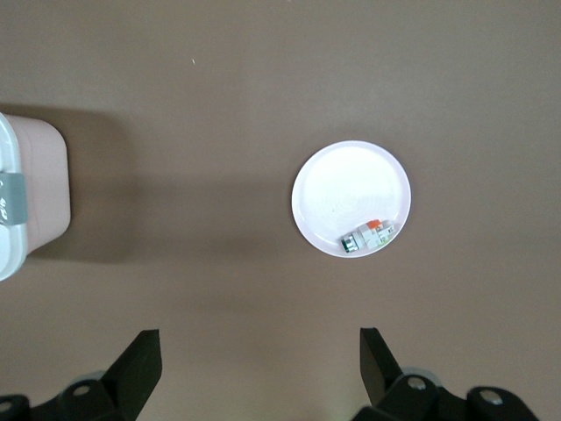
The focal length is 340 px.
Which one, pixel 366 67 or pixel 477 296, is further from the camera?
pixel 477 296

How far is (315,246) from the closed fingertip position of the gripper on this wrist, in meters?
0.41

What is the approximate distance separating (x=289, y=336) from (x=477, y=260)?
13.51 inches

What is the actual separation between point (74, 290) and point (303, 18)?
0.60 metres

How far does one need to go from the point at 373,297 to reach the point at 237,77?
1.385ft

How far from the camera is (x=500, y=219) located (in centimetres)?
54.2

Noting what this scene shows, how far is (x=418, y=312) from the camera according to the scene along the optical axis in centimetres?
58.2

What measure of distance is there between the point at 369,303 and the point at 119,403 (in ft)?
1.71

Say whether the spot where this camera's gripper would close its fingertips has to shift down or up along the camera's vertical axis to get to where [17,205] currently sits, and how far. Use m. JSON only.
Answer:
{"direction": "up", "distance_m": 0.067}

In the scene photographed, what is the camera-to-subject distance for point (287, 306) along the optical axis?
591mm

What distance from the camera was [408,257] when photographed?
0.56 metres

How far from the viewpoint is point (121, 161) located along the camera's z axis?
0.55 metres

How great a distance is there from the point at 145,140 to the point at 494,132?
54.6 centimetres

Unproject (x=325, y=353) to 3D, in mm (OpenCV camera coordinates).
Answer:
(77, 255, 607)

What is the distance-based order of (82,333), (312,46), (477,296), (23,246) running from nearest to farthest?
(23,246), (312,46), (477,296), (82,333)

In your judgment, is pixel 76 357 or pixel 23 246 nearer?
pixel 23 246

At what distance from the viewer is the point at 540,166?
1.712 feet

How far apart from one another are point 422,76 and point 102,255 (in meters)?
0.60

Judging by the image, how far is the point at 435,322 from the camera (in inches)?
23.02

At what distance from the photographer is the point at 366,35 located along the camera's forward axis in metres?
0.49

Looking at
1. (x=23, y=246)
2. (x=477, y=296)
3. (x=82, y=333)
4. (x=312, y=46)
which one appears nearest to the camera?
(x=23, y=246)

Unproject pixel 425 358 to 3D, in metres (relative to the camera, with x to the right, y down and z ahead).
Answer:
(0.255, 0.261, 0.599)

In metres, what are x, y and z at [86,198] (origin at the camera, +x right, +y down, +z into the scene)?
(-0.330, -0.022, 0.567)

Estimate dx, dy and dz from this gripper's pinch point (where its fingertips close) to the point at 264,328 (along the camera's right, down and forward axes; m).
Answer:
(-0.022, 0.147, 0.438)

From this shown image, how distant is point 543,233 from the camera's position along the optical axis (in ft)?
1.78

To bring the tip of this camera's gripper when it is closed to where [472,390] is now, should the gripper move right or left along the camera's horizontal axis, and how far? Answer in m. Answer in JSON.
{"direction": "right", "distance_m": 0.066}

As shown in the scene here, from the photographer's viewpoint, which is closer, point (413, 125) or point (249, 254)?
point (413, 125)
